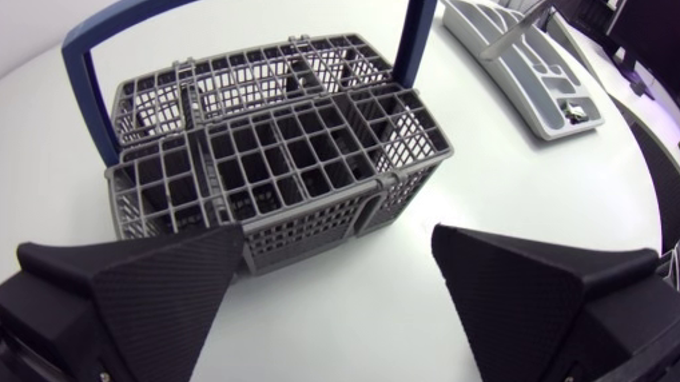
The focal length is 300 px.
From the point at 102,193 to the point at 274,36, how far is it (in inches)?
13.21

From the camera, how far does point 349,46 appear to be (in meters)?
0.239

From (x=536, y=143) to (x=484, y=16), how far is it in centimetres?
30.1

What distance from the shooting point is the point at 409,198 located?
254mm

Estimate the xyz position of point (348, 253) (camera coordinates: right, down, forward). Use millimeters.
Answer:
(7, 58, 277)

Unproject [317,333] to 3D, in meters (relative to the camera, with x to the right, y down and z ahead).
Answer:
(-0.019, 0.121, 0.236)

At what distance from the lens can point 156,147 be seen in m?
0.159

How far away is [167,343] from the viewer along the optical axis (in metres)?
0.058

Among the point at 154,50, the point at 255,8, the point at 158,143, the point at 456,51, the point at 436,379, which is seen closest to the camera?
the point at 158,143

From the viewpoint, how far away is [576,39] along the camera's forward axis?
79.6cm

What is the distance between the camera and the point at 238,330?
0.225 meters

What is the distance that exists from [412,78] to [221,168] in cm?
15.2

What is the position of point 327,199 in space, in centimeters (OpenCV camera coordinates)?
(-0.7, 0.5, 16.5)

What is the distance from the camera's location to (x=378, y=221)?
0.269m

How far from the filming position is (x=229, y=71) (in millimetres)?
206

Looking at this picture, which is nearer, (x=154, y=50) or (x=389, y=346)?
(x=389, y=346)

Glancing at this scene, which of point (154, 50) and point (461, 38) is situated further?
point (461, 38)

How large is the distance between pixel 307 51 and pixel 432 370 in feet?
0.995

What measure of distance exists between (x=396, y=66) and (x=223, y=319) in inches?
9.79

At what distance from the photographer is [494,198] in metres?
0.336

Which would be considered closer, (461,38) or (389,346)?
(389,346)

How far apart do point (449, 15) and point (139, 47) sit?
0.576 m

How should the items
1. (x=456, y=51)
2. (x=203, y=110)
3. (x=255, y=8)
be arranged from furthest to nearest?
(x=456, y=51) > (x=255, y=8) > (x=203, y=110)
